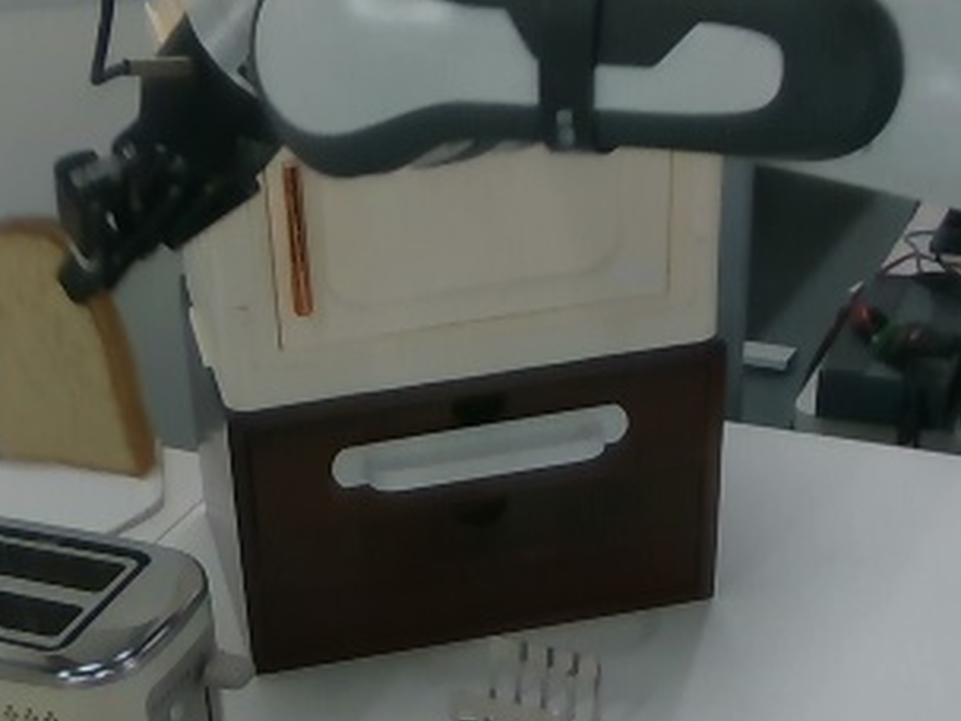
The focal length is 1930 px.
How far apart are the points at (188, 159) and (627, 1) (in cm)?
29.7
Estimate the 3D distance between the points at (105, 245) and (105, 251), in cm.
0.3
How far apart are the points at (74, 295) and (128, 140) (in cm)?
11.3
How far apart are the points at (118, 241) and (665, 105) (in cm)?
37.7
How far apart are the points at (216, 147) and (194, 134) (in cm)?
1.2
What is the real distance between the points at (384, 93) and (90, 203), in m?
0.242
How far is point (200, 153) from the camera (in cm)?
91.8
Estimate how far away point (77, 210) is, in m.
0.941
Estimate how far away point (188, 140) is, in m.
0.915
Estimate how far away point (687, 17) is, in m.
0.664
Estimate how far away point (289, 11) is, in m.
0.736
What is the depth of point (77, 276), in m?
1.009
